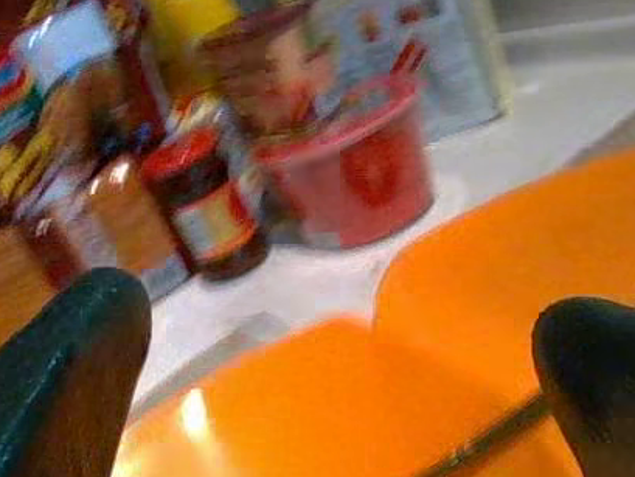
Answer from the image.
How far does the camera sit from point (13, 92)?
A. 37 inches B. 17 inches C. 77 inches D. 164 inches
B
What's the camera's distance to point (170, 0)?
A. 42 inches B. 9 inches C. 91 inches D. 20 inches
D
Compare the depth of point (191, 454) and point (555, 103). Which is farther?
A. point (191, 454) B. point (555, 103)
B
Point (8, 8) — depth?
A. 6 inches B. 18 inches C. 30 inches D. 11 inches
B
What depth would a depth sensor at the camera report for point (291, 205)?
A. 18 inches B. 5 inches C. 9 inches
A
